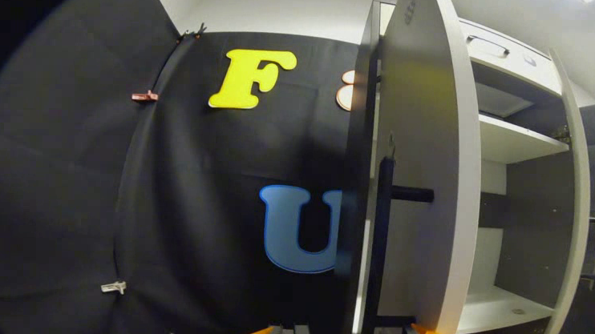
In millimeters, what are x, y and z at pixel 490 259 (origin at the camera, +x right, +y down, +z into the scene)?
(565, 294, 551)

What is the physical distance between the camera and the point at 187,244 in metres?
0.749

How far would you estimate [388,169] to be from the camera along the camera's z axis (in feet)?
0.506

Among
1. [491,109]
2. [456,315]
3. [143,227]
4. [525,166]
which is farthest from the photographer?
[143,227]

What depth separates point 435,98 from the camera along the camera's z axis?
16.4 centimetres

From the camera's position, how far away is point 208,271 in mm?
741

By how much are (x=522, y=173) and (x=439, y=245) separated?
2.279 feet

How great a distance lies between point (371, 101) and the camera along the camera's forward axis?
40.7cm

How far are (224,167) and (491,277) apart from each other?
940 millimetres

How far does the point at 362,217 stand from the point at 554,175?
53.6 centimetres

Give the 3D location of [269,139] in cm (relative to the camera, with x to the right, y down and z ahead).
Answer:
(-9.7, -10.5, 85.9)

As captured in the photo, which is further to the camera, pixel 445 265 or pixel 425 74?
pixel 425 74

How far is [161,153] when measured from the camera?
2.620 feet

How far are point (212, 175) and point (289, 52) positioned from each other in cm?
61.5

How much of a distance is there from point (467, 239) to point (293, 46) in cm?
105.8

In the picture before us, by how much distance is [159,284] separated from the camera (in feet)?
2.293

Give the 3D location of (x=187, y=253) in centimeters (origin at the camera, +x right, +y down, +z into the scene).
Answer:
(-37.3, 29.9, 74.3)

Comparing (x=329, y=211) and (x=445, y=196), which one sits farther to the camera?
(x=329, y=211)

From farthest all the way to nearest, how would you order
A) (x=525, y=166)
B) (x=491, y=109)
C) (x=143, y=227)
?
(x=143, y=227)
(x=491, y=109)
(x=525, y=166)

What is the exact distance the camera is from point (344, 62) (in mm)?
963

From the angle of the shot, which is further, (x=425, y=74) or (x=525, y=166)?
(x=525, y=166)

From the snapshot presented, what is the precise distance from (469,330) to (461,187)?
430 mm

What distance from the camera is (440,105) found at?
15.3cm
